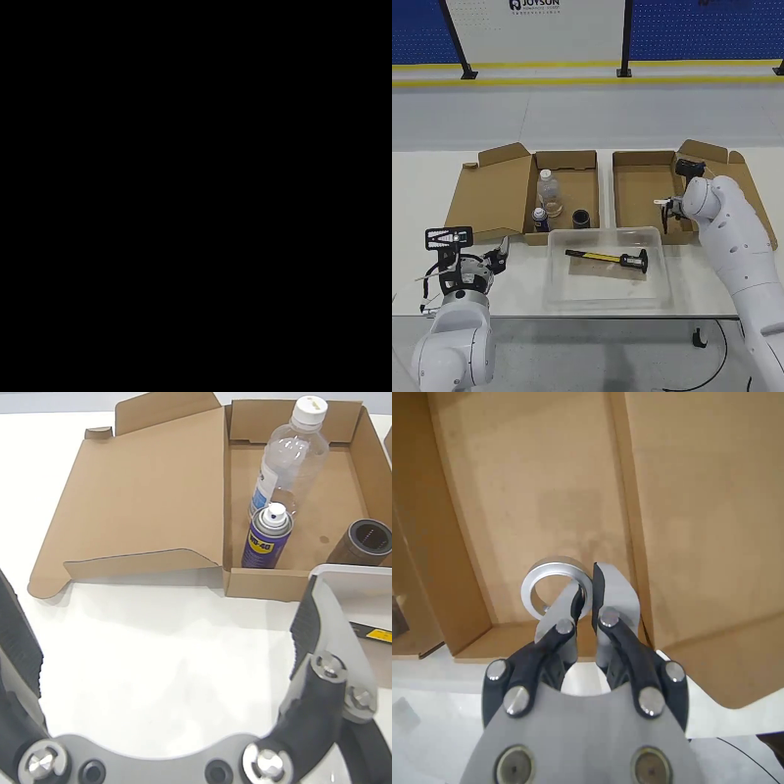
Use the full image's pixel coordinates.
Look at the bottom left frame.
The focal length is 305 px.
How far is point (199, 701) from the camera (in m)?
0.329
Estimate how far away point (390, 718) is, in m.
0.299
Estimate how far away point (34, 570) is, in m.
0.433
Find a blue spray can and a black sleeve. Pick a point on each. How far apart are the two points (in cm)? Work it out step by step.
Blue spray can: at (267, 539), depth ≈ 32.8 cm
Black sleeve: at (367, 542), depth ≈ 34.9 cm
Offset in the image plane ≈ 12.7 cm
Depth offset = 34.9 − 32.8 = 2.1 cm
Total distance = √(offset in the image plane² + depth offset²) = √(12.7² + 2.1²) = 12.9 cm
